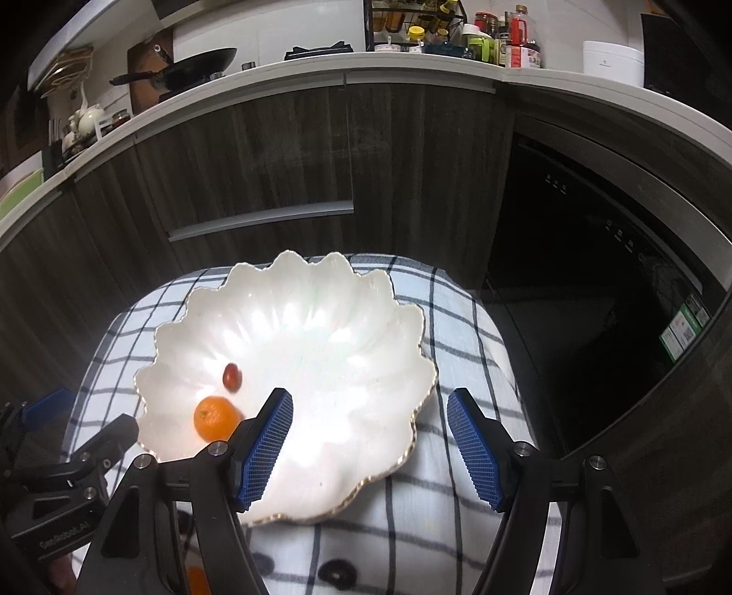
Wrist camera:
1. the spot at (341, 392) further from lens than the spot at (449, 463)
yes
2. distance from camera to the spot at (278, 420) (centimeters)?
9.7 cm
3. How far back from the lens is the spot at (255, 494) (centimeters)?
6.7 cm
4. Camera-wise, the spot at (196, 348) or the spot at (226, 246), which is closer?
the spot at (196, 348)
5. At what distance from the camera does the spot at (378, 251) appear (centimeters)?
81.4 cm
